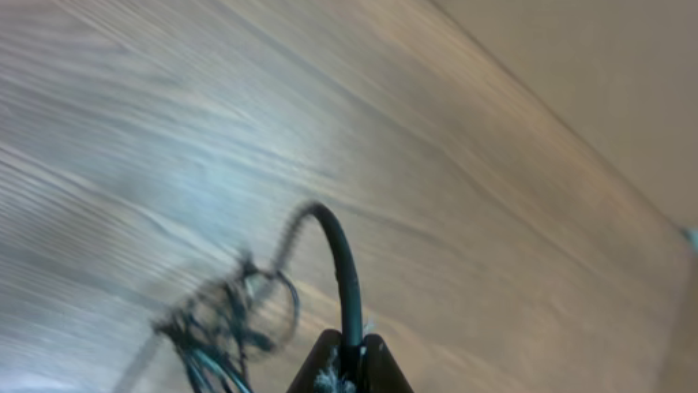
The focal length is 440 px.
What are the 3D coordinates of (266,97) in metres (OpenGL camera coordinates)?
(-0.085, 0.103, -0.463)

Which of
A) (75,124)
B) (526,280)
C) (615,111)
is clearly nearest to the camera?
(75,124)

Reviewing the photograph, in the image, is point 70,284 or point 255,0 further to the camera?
point 255,0

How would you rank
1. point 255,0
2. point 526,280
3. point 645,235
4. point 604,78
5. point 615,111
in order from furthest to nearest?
1. point 645,235
2. point 526,280
3. point 615,111
4. point 604,78
5. point 255,0

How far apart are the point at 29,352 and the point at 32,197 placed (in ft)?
0.43

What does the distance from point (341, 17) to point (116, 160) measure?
0.918ft

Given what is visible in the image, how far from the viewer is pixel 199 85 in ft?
1.42

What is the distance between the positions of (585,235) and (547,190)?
12.1cm

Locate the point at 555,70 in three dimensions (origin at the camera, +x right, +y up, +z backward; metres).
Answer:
(0.271, 0.166, -0.574)

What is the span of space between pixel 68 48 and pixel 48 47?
0.048 feet

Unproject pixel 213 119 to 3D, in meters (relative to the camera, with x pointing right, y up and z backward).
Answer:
(-0.133, 0.076, -0.439)

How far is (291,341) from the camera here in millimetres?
484

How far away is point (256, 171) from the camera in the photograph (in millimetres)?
461

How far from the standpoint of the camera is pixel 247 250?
45.8cm

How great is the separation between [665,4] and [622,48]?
0.08m

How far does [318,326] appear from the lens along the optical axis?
49.7cm

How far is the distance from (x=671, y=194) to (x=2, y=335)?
915 millimetres

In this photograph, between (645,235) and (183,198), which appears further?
(645,235)

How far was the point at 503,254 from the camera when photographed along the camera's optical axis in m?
0.62

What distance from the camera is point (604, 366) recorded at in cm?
74.2

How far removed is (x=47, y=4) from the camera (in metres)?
0.38

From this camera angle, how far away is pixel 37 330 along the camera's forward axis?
379mm

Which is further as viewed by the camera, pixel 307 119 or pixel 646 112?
pixel 646 112
